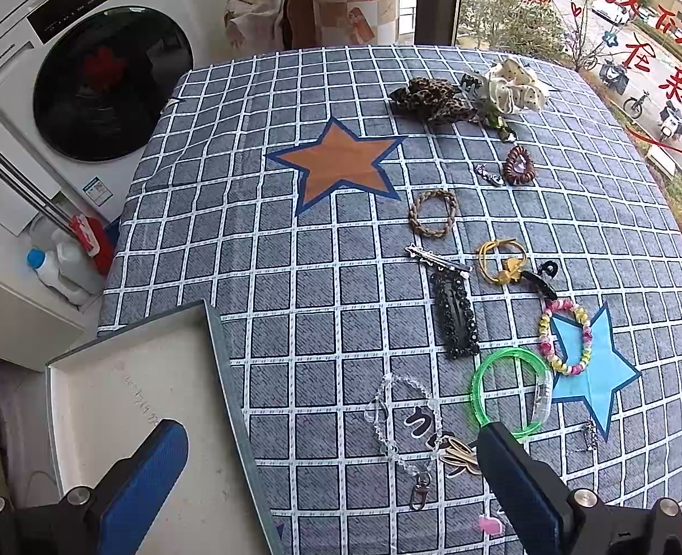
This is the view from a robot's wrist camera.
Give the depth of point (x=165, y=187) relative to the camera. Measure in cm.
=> 38.6 cm
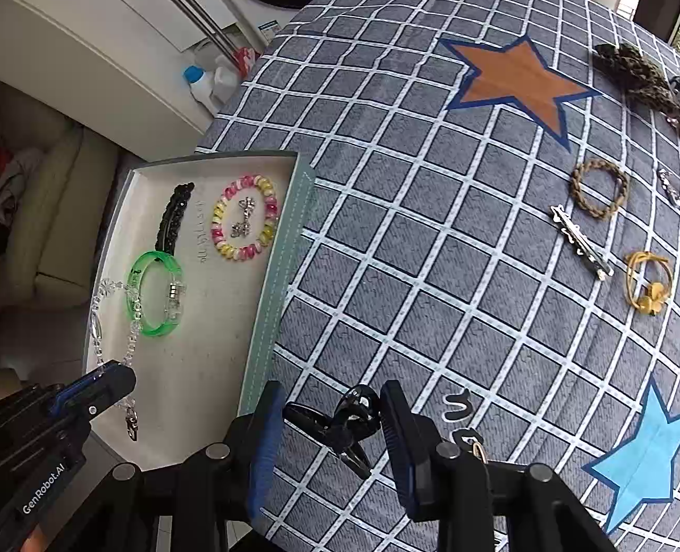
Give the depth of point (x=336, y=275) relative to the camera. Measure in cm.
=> 23.1 cm
